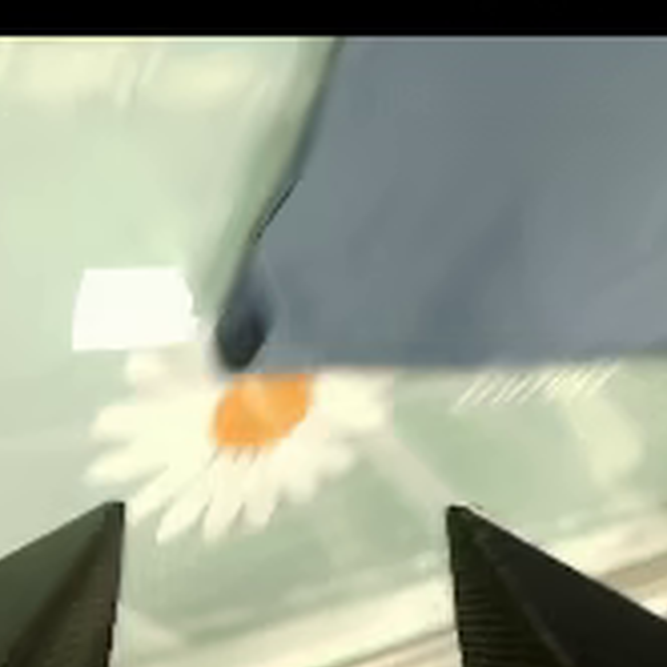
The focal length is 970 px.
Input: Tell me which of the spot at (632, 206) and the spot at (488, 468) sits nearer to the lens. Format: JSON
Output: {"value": "spot at (632, 206)"}
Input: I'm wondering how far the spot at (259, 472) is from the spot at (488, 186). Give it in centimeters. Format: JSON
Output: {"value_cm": 12.3}
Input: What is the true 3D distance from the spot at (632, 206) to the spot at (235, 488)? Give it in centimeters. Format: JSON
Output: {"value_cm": 17.8}
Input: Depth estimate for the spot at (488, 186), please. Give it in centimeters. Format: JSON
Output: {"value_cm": 31.3}
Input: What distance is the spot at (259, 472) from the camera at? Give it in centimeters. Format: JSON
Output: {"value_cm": 33.4}
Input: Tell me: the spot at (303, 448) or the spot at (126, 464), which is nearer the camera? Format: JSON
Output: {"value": "spot at (126, 464)"}
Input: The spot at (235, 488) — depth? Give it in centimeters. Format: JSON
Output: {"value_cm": 33.2}
